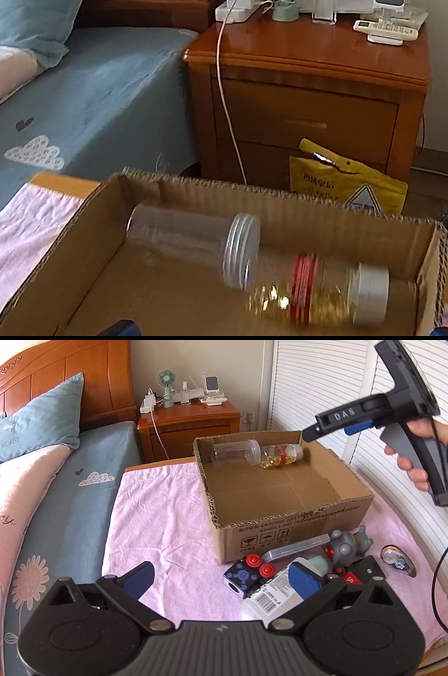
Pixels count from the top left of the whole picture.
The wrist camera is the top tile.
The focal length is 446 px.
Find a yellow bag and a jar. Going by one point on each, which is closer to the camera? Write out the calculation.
Yellow bag: pixel (349, 186), depth ~ 89.1 cm
Jar: pixel (188, 236), depth ~ 30.9 cm
Comparison: 30.9 < 89.1
Closer: jar
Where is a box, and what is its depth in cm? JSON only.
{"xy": [331, 233], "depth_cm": 31.5}
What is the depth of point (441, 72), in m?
1.111
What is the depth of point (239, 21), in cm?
91.1
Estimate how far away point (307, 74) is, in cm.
78.6
